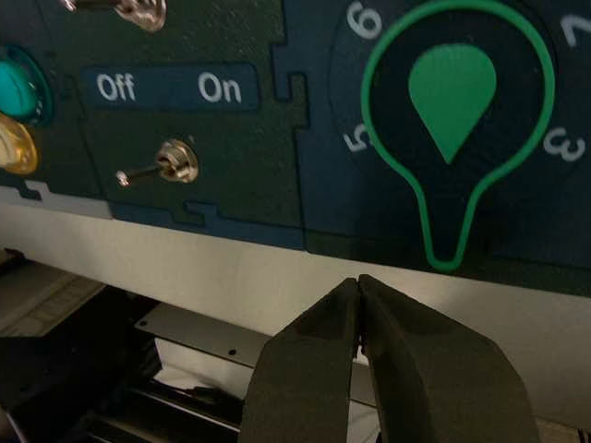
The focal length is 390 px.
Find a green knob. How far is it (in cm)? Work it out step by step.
Location: (453, 97)
Opposite edges: (366, 69), (518, 166)
Size in pixels = √((518 - 366)² + (166 - 69)²) = 180 px
Real size ≈ 4.1 cm
Depth = focal length × real size / size in pixels = 390 × 4.1 / 180 = 8.9 cm
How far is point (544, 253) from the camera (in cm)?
11.4
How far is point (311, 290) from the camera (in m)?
0.280
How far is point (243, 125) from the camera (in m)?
0.132
